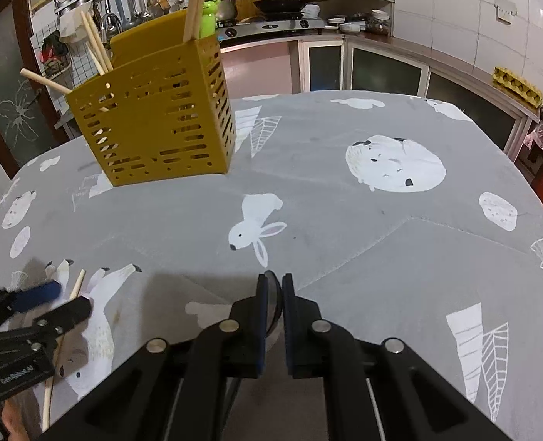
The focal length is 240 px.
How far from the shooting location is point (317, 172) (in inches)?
8.25

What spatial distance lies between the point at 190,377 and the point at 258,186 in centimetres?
16.9

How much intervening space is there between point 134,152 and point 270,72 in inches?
43.94

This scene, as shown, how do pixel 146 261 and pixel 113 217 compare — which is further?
pixel 113 217

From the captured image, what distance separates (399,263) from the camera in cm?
14.5

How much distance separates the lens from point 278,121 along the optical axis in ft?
0.894

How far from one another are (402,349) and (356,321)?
0.065 m

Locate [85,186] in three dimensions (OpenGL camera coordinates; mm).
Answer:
(-252, 46, -246)

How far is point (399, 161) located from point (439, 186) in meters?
0.049

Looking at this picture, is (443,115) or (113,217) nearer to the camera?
(113,217)

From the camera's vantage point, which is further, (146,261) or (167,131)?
(167,131)

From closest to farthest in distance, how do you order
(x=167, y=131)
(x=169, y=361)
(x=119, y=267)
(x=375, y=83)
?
(x=169, y=361) < (x=119, y=267) < (x=167, y=131) < (x=375, y=83)

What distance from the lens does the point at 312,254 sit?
0.158 meters

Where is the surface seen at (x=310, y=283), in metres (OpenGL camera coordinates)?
(0.024, -0.040, -0.145)

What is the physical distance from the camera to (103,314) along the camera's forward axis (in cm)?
13.7

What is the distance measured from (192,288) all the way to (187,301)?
0.034 feet

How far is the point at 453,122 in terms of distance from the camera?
26.9 centimetres

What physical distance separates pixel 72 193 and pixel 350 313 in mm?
351

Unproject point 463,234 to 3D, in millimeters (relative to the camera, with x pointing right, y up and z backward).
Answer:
(161, -12, -150)

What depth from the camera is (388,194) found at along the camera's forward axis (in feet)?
0.611

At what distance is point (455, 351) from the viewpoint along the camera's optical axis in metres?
0.098

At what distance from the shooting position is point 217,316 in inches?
5.38

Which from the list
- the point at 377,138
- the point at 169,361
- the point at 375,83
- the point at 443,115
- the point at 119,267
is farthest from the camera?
the point at 375,83
